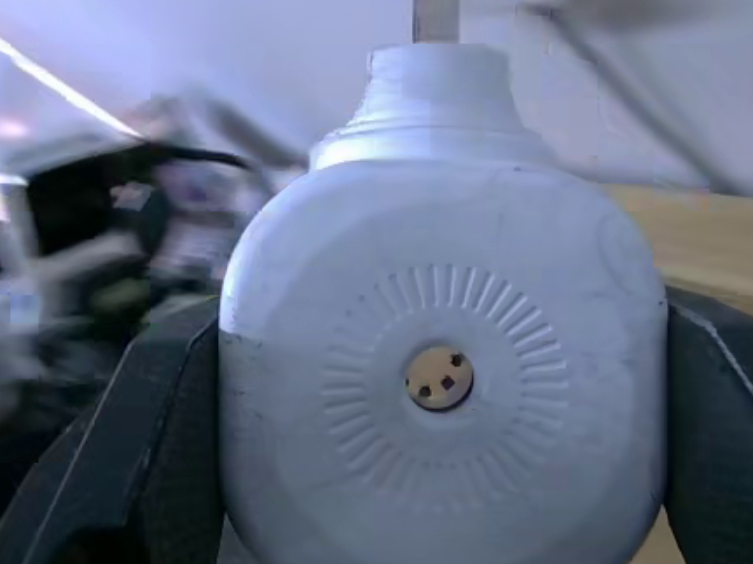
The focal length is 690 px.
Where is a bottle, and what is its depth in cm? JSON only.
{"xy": [441, 316], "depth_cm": 8.2}
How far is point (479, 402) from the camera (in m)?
0.081
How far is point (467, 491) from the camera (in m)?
0.082
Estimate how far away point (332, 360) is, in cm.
8.1
